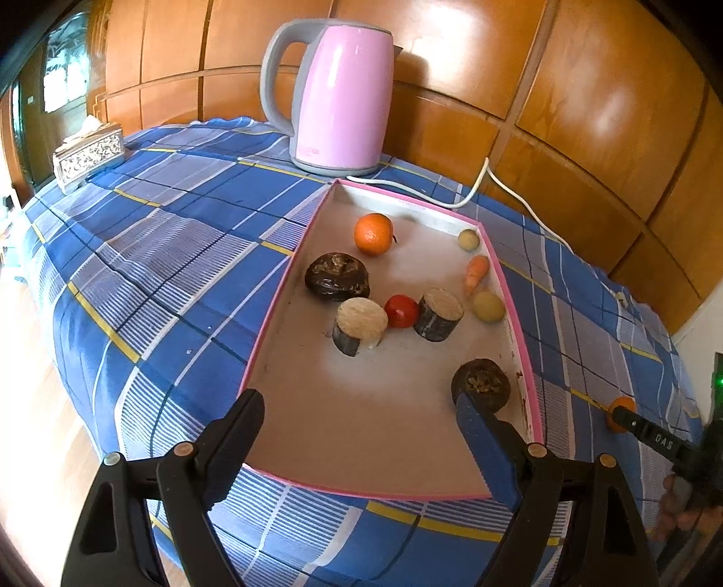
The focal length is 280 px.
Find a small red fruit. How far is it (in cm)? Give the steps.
Pixel: (402, 310)
Edge pixels: (401, 294), (401, 328)
Apparent span = 328 - 294 = 34 px
Real span ≈ 2.4 cm
Depth = focal length × real span / apparent span = 280 × 2.4 / 34 = 19.8 cm
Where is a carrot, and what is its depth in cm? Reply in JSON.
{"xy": [478, 266], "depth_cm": 26.3}
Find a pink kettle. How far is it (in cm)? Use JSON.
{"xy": [342, 90], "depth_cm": 27.2}
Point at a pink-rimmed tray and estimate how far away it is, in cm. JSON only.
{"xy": [367, 425], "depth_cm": 15.8}
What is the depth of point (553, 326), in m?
0.28
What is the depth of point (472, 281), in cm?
25.5
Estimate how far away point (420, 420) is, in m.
0.17
